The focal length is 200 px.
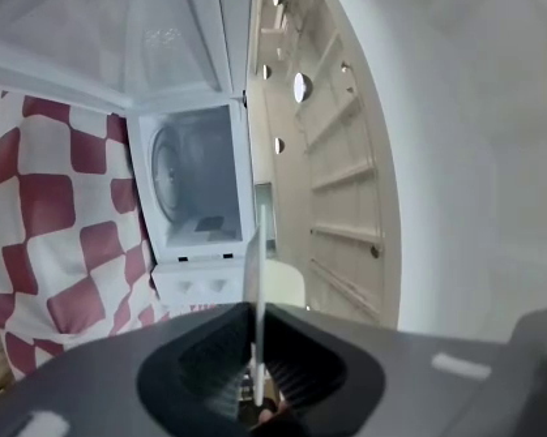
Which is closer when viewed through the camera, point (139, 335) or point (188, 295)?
point (139, 335)

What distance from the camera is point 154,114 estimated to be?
313 millimetres

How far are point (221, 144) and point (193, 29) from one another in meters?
0.482

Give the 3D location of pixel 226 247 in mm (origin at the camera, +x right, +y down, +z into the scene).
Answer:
(-101, 63, 415)

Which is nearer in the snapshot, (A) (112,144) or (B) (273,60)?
(A) (112,144)

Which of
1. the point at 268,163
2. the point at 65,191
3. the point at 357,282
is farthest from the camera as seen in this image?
the point at 268,163

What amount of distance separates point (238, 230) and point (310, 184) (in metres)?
5.465

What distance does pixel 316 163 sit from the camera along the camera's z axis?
566.9cm

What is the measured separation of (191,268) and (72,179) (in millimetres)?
279

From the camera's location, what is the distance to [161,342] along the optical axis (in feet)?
0.193

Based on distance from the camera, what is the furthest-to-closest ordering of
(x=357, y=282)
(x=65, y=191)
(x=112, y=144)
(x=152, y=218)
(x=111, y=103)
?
(x=357, y=282), (x=152, y=218), (x=112, y=144), (x=111, y=103), (x=65, y=191)

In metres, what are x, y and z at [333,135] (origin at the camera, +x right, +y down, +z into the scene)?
(1.533, -2.061, 4.629)

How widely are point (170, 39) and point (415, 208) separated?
6.061 ft

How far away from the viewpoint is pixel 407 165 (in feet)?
4.721

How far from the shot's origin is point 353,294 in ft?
14.523

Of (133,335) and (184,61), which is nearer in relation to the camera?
(133,335)

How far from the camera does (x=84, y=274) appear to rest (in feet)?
0.635

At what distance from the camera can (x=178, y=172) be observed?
1.777 ft

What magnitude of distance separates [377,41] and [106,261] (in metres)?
2.426

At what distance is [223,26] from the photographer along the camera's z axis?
122mm

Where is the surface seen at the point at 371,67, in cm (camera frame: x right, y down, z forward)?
(88.1, -127.5, 135.8)

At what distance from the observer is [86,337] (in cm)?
17.0

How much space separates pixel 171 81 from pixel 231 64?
0.316ft
